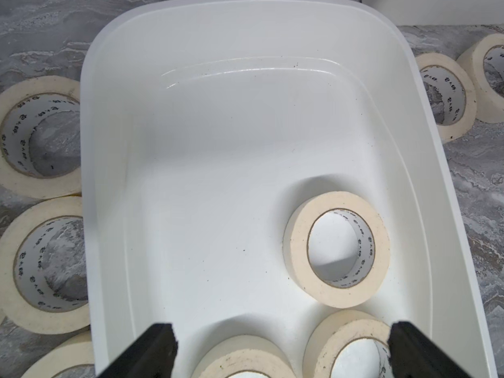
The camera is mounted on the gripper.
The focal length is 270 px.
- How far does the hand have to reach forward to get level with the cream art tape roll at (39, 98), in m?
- 0.212 metres
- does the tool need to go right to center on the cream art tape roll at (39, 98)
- No
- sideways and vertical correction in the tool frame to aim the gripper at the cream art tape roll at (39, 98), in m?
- 0.238 metres to the left and 0.041 metres up
